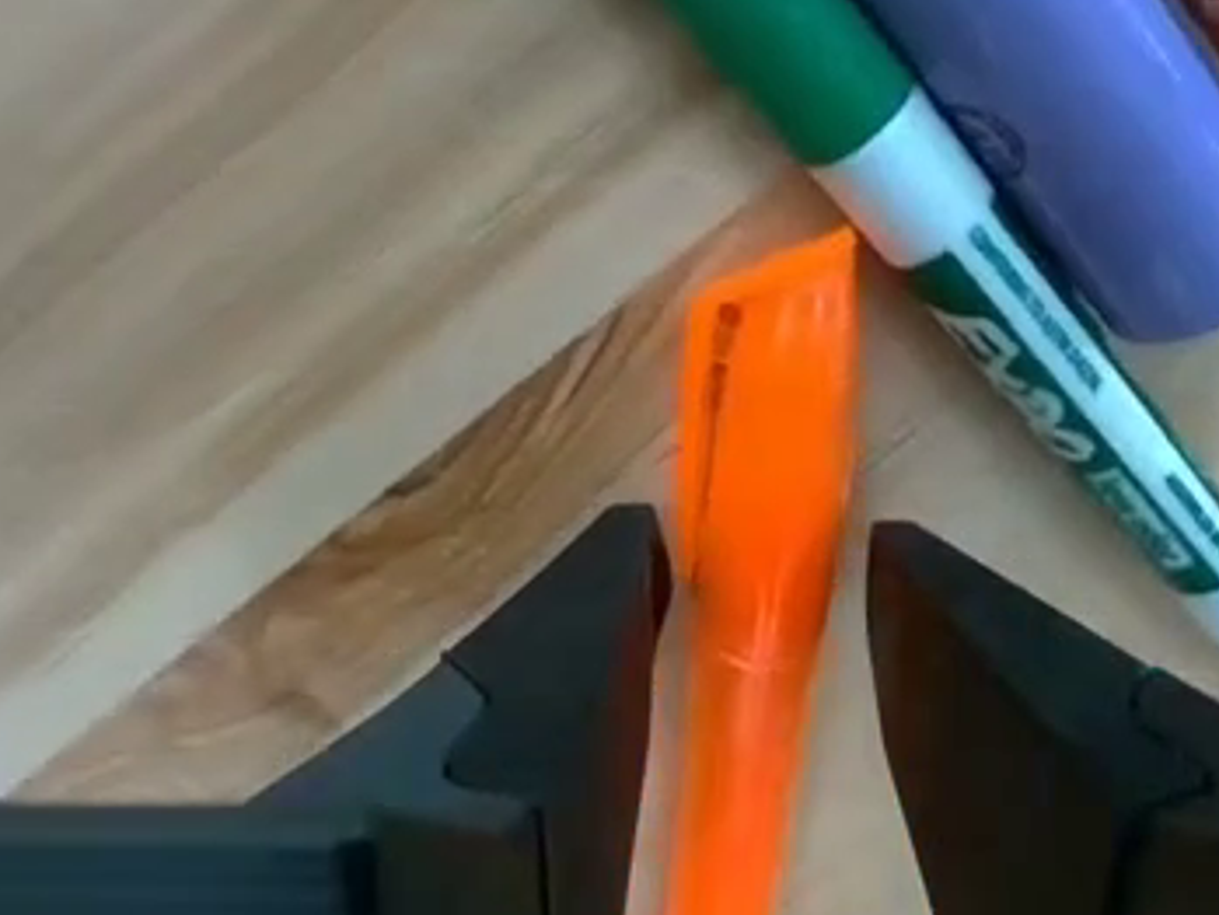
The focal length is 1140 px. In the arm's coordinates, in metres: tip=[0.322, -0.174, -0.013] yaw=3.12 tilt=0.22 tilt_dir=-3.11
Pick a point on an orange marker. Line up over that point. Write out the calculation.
Orange marker: pixel (766, 375)
Spot straight below the gripper: (775, 582)
Offset right in the picture ≈ -0.008 m
Offset up in the picture ≈ 0.028 m
Picture right, in the arm's axes = (cos(yaw), sin(yaw)) = (cos(3.12), sin(3.12)) = (-1.000, 0.022)
Picture up, in the arm's axes = (-sin(yaw), cos(yaw)) = (-0.022, -1.000)
Move = offset right · picture right + offset up · picture up = -0.008 · (-1.000, 0.022) + 0.028 · (-0.022, -1.000) = (0.007, -0.028) m
Goal = tip + move = (0.322, -0.174) + (0.007, -0.028) = (0.329, -0.202) m
Distance to move = √(0.007² + (-0.028)²) = 0.029 m
Already lined up (within 0.02 m)? 0.029 ≥ 0.02, so no
